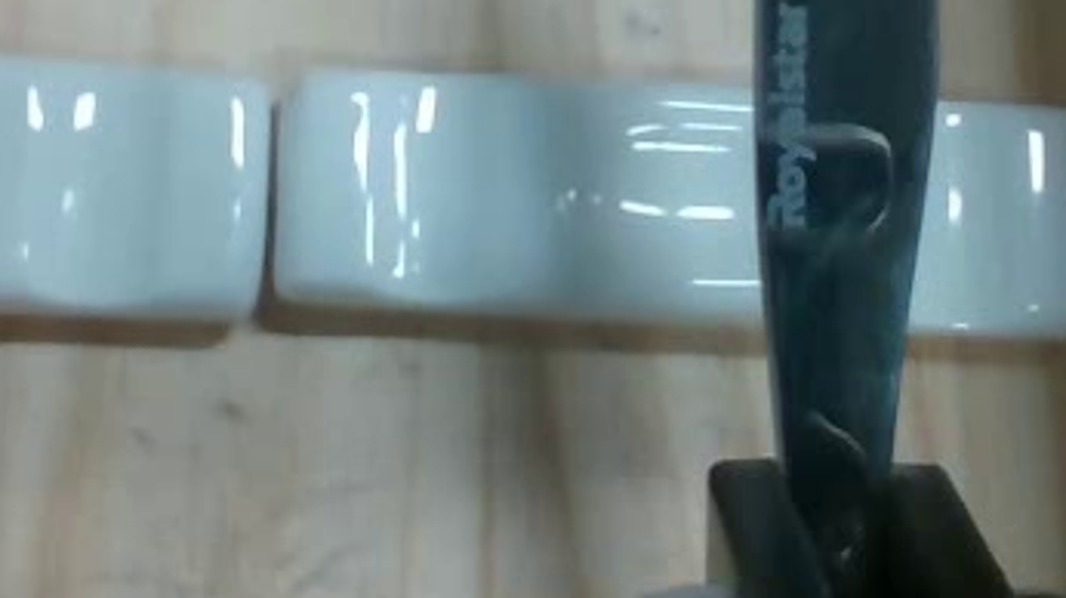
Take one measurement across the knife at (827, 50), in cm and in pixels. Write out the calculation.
Physical size ≈ 1.6 cm
Opposite edges: (756, 50), (935, 50)
Size in pixels = 935 - 756 = 179 px
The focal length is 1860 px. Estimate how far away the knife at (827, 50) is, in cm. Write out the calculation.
Distance from the camera = focal length · physical size / size in pixels = 1860 · 1.6 / 179 = 16.6 cm
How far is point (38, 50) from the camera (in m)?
0.258
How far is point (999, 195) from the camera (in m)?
0.266
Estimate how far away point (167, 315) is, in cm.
24.5
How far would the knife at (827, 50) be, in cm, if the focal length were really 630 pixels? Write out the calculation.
Distance from the camera = focal length · physical size / size in pixels = 630 · 1.6 / 179 = 5.6 cm
